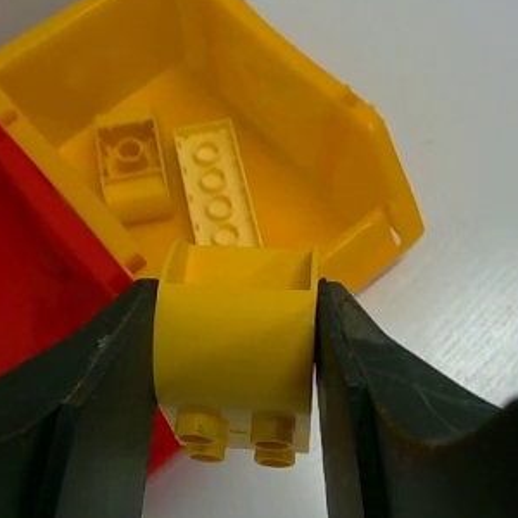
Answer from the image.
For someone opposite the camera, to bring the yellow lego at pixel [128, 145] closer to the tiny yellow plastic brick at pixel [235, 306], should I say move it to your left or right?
left
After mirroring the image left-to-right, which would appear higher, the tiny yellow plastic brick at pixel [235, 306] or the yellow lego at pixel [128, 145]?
the yellow lego
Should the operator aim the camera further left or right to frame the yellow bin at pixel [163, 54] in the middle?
left
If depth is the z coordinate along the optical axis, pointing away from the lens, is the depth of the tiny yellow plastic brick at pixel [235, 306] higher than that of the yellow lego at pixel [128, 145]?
no
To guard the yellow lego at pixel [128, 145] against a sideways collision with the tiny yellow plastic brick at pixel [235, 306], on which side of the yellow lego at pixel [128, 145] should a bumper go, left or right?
right
